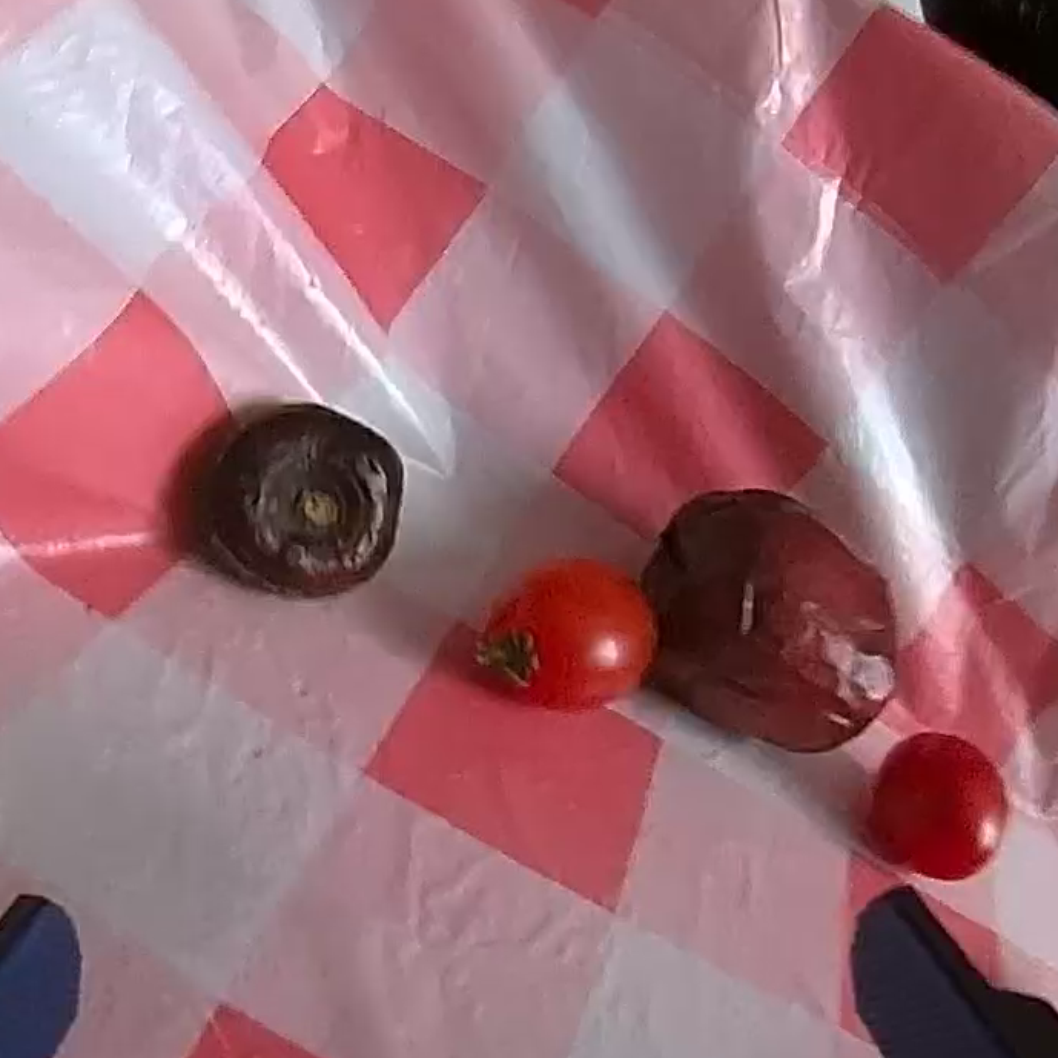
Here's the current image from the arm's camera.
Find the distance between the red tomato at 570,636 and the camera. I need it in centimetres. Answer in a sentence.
The z-distance from the camera to the red tomato at 570,636 is 19.5cm.
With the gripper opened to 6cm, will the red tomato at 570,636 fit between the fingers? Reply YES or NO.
YES
